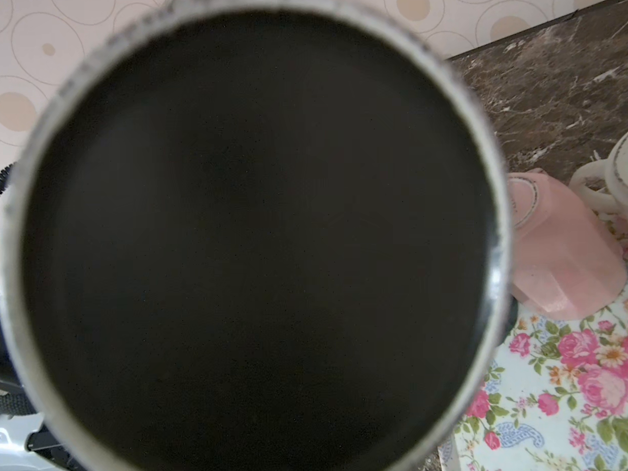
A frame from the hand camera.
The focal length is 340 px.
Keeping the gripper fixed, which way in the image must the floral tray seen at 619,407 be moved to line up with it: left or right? left
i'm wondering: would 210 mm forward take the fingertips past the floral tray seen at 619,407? yes
